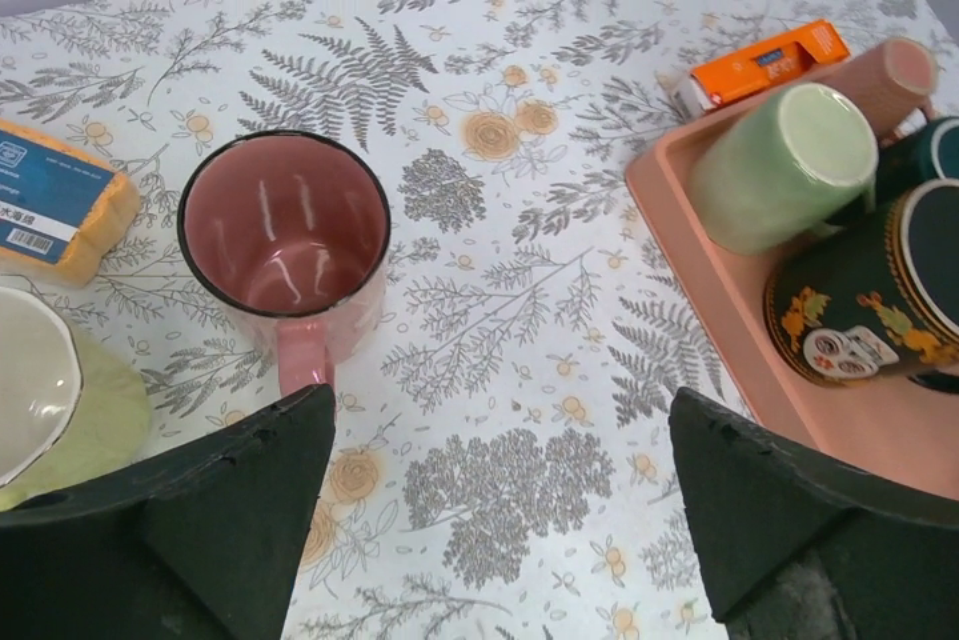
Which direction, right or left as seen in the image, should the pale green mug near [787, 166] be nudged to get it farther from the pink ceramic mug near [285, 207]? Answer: right
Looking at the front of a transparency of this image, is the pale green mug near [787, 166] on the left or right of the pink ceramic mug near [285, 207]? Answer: right
